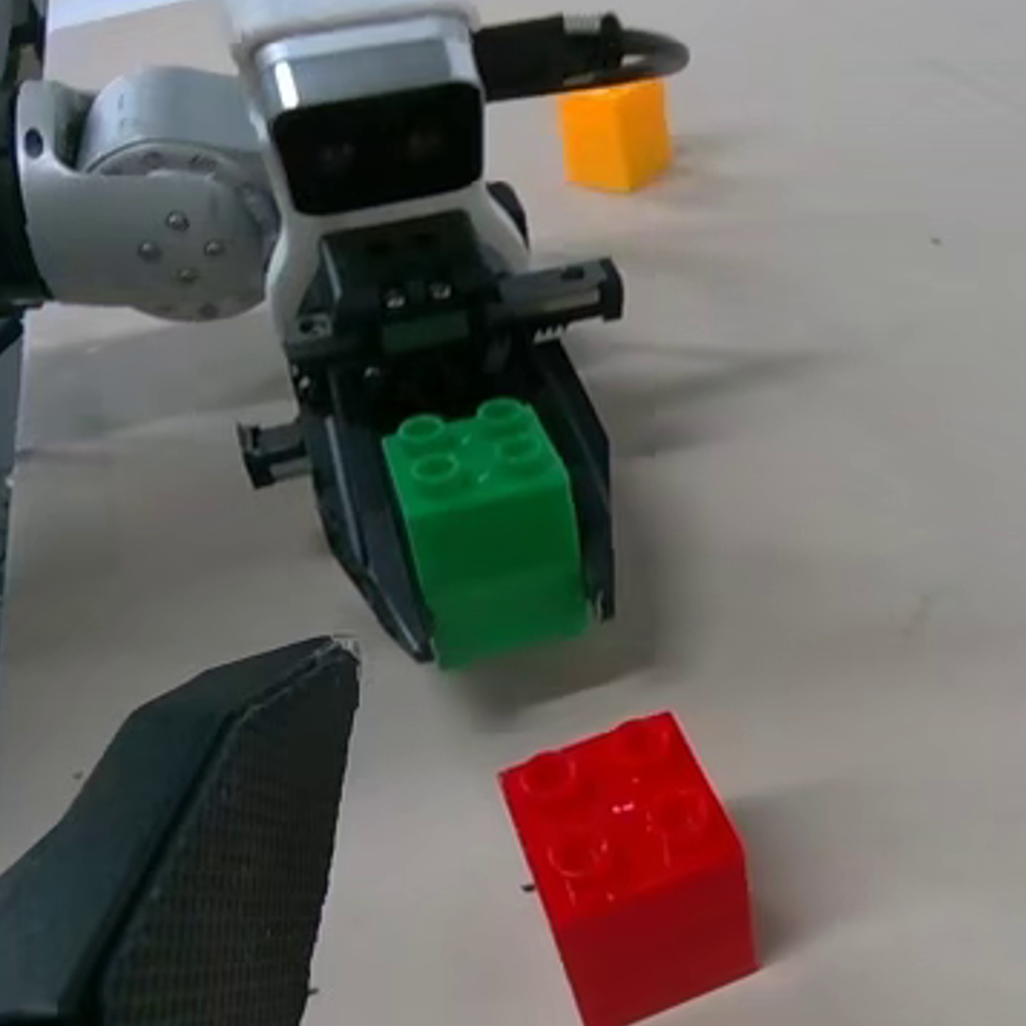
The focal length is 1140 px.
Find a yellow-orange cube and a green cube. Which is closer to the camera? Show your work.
Yellow-orange cube: at (613, 130), depth ≈ 41.1 cm
Green cube: at (478, 484), depth ≈ 21.2 cm
Depths: 21.2 < 41.1
Answer: green cube
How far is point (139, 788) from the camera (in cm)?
6.8
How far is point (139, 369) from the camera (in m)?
0.370
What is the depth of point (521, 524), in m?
0.213
